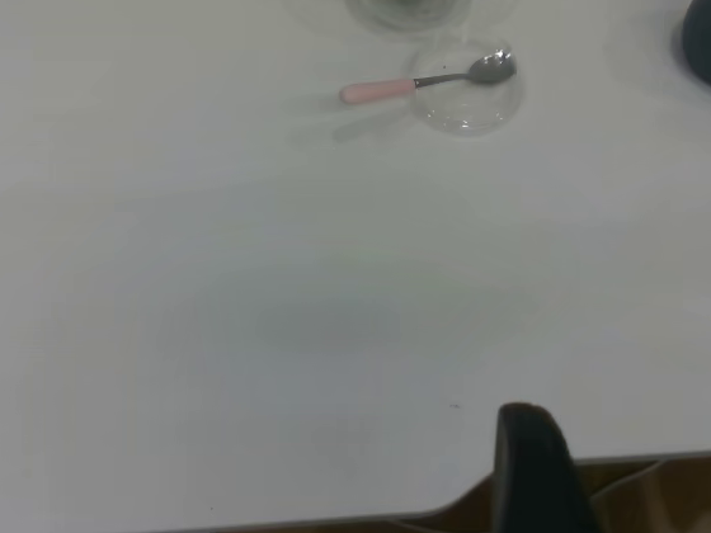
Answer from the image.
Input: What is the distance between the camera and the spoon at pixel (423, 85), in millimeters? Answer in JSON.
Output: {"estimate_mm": 587}
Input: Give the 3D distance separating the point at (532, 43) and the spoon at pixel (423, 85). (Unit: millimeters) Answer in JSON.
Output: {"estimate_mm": 97}
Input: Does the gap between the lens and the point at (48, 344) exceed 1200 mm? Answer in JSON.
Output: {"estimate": false}
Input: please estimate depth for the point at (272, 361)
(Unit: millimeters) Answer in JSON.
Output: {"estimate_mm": 489}
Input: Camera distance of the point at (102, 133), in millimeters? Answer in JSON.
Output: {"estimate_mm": 561}
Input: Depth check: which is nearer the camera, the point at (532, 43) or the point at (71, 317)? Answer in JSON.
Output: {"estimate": "point at (71, 317)"}
